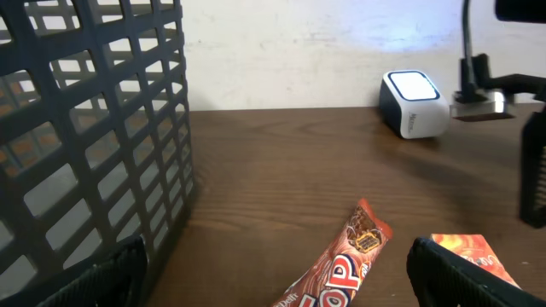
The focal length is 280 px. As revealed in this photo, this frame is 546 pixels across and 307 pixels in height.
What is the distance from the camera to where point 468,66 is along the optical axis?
23.9 cm

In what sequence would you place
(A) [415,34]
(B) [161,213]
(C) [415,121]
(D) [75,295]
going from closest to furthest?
(D) [75,295] → (B) [161,213] → (C) [415,121] → (A) [415,34]

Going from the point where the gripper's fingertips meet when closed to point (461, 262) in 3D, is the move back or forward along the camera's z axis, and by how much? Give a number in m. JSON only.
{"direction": "back", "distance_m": 0.022}

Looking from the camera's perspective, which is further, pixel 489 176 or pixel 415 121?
pixel 415 121

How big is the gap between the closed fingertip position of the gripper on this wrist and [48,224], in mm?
105

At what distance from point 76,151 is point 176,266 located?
184 millimetres

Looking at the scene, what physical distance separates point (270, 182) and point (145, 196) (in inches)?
7.75

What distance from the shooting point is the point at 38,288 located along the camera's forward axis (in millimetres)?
62

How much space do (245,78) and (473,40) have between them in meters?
0.45

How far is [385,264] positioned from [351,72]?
404mm

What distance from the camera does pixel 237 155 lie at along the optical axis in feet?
1.48

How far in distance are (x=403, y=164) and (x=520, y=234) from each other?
15.7 cm

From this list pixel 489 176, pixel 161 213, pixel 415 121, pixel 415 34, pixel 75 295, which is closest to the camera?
pixel 75 295

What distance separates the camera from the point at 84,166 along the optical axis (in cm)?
14.2

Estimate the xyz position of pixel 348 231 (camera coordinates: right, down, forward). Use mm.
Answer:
(77, 81, 289)

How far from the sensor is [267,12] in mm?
509

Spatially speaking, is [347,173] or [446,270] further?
[347,173]

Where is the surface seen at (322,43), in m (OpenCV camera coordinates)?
(0.093, -0.216, 0.537)

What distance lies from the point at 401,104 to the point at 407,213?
0.675 ft

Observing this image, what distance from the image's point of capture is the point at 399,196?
360 millimetres

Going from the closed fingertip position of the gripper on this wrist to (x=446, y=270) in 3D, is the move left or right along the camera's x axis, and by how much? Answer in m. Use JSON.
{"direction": "right", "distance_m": 0.048}

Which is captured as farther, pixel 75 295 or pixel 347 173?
pixel 347 173

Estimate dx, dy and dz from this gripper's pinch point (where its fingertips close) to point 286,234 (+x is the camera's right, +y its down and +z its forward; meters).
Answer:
(0.013, 0.057, 0.216)

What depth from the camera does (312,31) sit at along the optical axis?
526mm

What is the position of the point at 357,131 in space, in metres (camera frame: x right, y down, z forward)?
(0.150, -0.041, 0.508)

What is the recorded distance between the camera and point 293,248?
295 mm

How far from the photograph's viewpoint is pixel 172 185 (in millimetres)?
270
